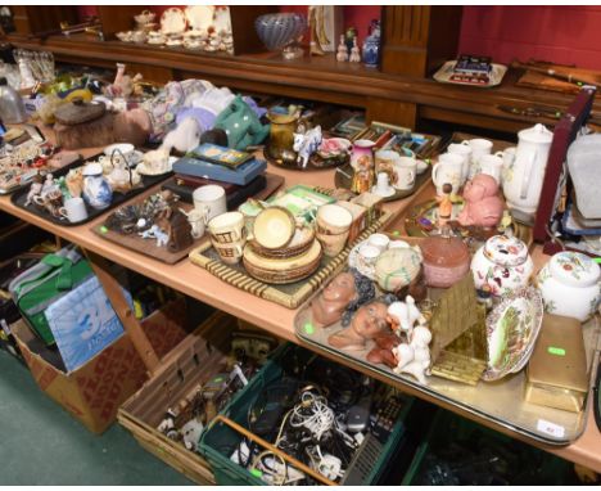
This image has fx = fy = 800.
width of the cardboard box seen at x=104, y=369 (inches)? About 14.9 in.
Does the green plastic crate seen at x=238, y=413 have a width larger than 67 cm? No.
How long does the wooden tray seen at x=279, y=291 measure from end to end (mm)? About 425 mm.
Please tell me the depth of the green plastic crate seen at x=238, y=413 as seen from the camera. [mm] About 2042 mm.
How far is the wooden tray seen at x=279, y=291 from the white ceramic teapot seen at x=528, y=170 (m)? About 0.603 m.
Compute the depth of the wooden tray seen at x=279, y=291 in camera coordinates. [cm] About 166.7 cm.
